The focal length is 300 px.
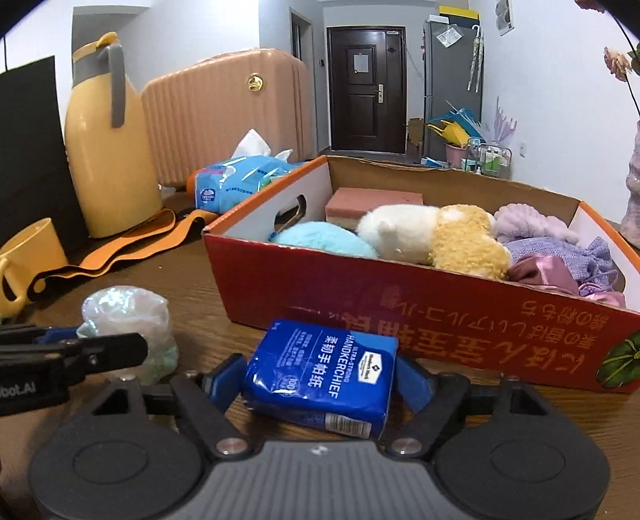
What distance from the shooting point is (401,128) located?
3.923m

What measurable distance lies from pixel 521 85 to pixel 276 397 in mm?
2077

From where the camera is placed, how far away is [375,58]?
10.999 feet

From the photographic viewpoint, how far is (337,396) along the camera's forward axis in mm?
115

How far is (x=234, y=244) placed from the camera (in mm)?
160

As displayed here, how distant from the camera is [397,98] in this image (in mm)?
3653

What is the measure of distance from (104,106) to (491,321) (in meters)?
0.481

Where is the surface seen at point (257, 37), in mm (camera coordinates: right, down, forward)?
(-558, -2195, 1860)

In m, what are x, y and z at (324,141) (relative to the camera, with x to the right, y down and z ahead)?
(0.039, -2.243, 4.152)

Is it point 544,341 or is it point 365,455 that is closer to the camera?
point 365,455

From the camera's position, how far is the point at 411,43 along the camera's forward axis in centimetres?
303.7

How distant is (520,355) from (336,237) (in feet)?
0.507

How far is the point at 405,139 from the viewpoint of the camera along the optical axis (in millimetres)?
4007

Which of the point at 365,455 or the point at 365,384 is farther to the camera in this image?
the point at 365,384

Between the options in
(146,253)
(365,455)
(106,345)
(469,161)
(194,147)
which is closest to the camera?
(365,455)

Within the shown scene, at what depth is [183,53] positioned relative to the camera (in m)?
2.005

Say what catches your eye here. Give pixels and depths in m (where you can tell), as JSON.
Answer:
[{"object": "blue handkerchief pack", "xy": [320, 376], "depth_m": 0.123}, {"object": "red box", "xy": [400, 303], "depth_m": 0.146}, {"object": "pink sponge", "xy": [374, 202]}, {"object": "light blue plush", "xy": [324, 239], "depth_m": 0.222}]

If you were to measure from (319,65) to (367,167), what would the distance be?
14.236 feet
